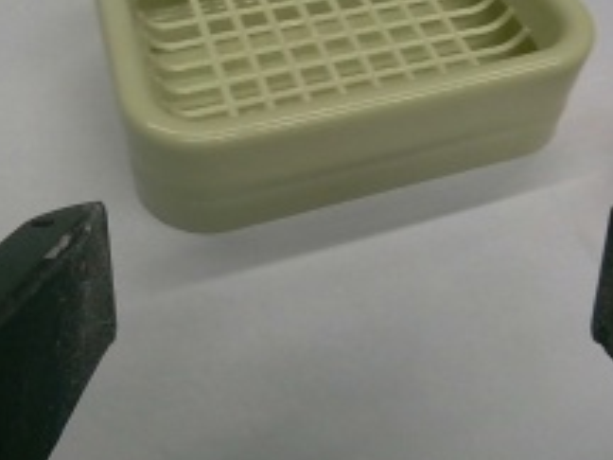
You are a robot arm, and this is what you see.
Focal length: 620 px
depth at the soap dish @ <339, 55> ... 0.167m
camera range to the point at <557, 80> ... 0.152m
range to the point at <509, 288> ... 0.153m
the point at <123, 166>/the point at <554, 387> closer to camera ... The point at <554, 387>
